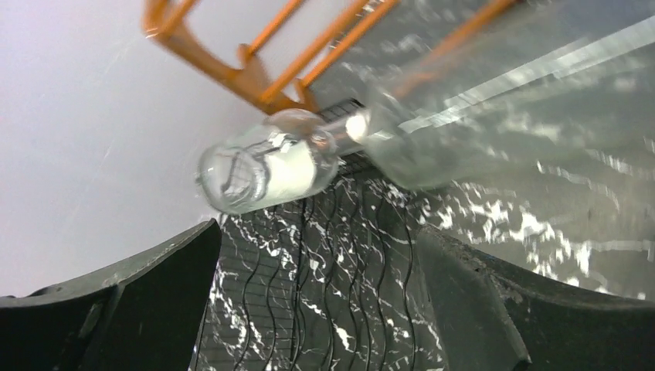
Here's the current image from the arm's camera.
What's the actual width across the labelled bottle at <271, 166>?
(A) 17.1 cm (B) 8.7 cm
B
